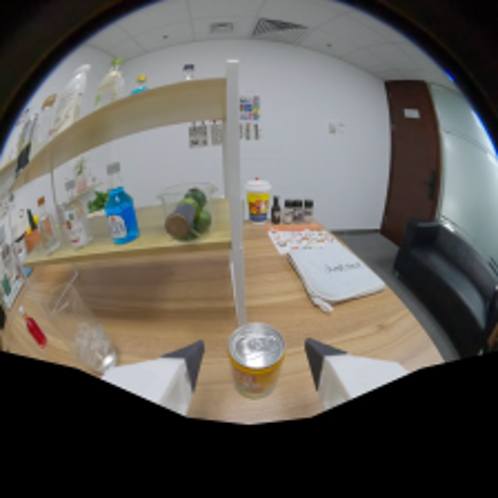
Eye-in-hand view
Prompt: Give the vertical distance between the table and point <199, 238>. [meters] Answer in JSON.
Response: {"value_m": 0.160}

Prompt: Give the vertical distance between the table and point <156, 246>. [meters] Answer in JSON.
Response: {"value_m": 0.159}

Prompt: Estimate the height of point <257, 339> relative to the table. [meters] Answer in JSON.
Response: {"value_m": 0.095}

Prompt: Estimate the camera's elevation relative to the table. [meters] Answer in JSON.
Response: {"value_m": 0.249}

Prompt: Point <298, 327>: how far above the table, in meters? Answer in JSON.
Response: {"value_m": 0.000}

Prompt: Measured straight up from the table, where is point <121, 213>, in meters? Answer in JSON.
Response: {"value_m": 0.198}

